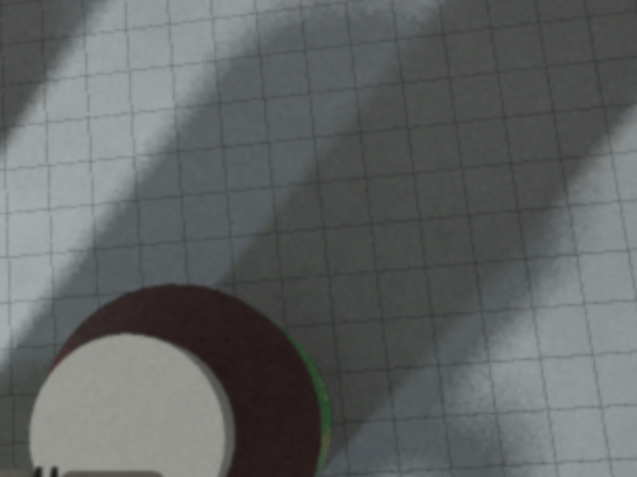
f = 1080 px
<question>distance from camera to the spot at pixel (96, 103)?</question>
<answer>323 millimeters</answer>
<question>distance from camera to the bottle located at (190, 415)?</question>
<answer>164 millimeters</answer>
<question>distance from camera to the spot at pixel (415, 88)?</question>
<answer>320 millimeters</answer>
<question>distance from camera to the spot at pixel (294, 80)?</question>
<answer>322 millimeters</answer>
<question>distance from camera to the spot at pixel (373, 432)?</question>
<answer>307 millimeters</answer>
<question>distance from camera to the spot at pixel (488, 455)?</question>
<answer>306 millimeters</answer>
